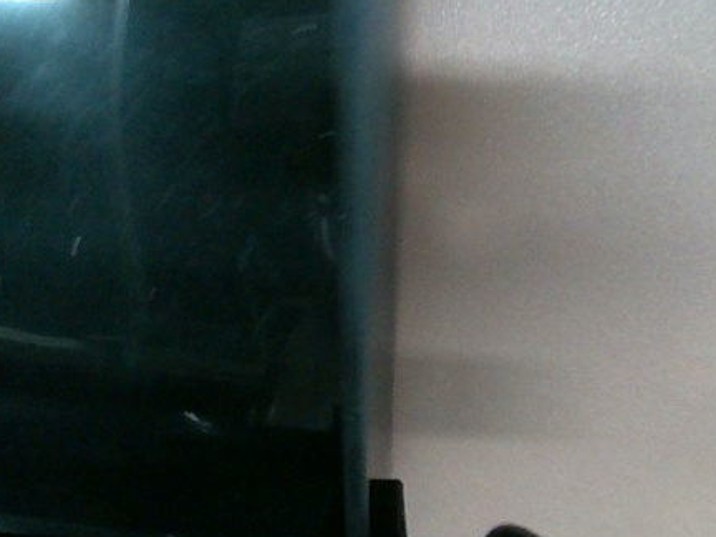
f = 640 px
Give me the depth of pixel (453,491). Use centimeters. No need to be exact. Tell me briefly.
Depth: 23cm.
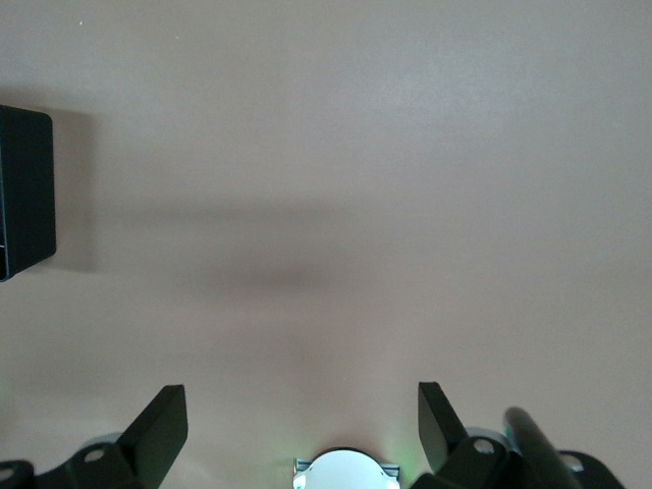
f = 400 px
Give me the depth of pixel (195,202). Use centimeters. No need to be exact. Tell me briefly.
Depth: 60cm.
